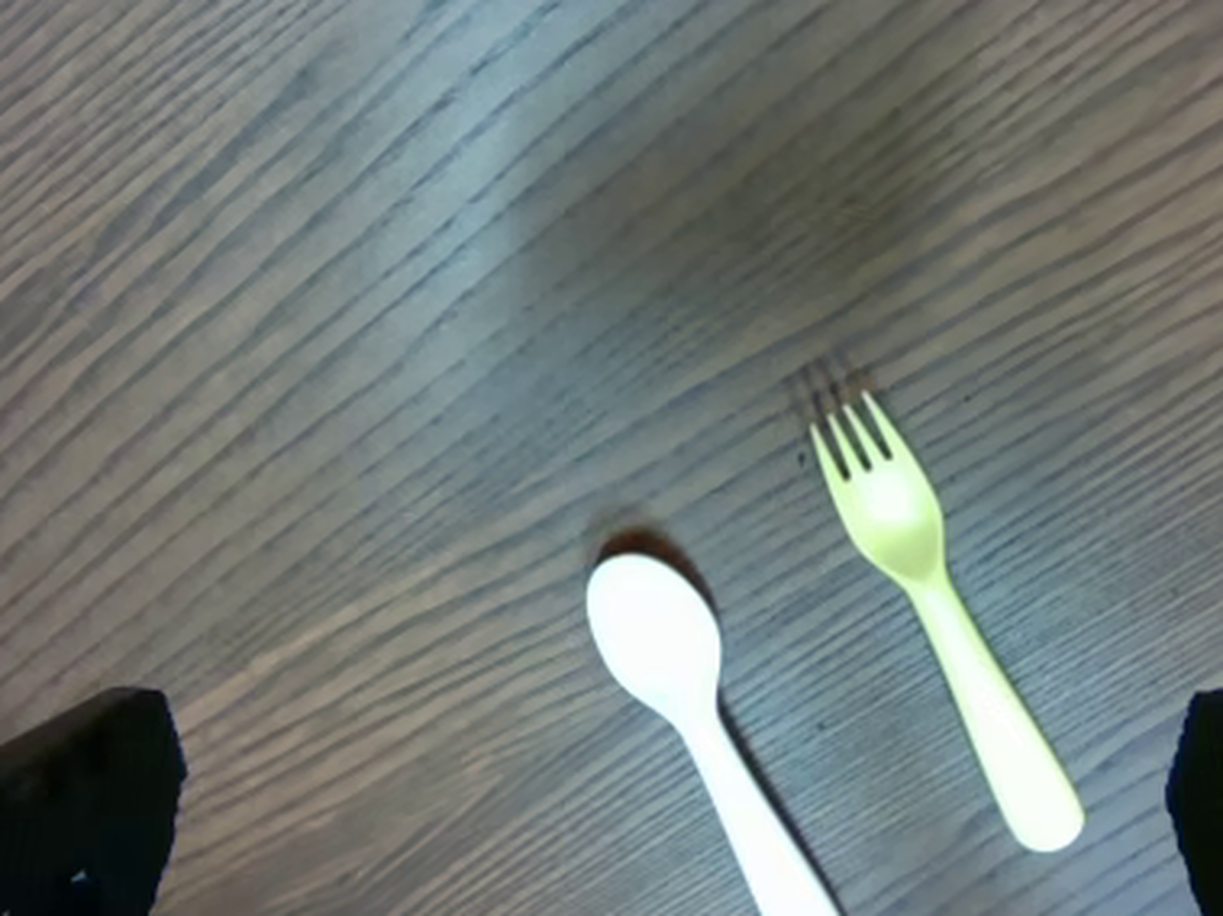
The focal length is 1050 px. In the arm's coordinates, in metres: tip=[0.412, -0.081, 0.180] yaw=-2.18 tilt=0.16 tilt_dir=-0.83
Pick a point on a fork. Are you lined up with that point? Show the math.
Fork: at (885, 501)
Going straight down, the gripper lands at: (638, 308)
Gap right in the picture ≈ 0.067 m
Gap up in the picture ≈ -0.051 m
Picture right, in the arm's axes = (cos(yaw), sin(yaw)) = (cos(-2.18), sin(-2.18)) = (-0.572, -0.820)
Picture up, in the arm's axes = (-sin(yaw), cos(yaw)) = (0.820, -0.572)
Move = gap right × picture right + gap up × picture up = 0.067 × (-0.572, -0.820) + (-0.051) × (0.820, -0.572) = (-0.080, -0.026) m
Goal = tip + move = (0.412, -0.081) + (-0.080, -0.026) = (0.332, -0.107) m
Length of the move = √((-0.080)² + (-0.026)²) = 0.084 m
Lined up (within 0.02 m)? 0.084 ≥ 0.02, so no
